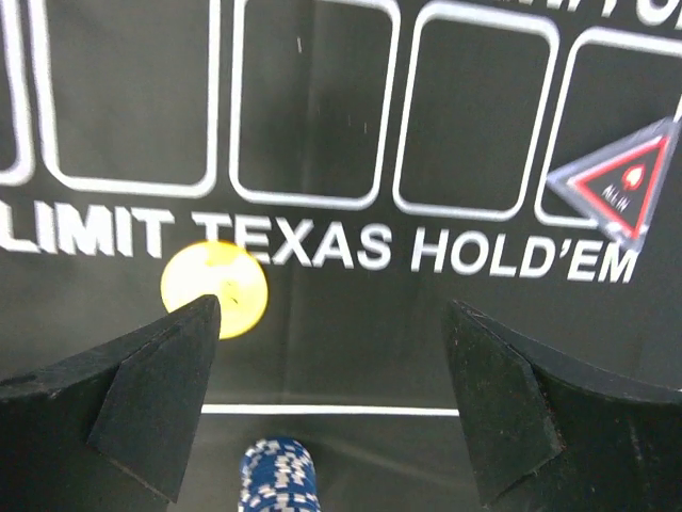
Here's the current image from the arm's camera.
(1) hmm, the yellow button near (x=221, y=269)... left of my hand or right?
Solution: left
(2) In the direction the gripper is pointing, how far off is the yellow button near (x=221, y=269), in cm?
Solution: 4.6
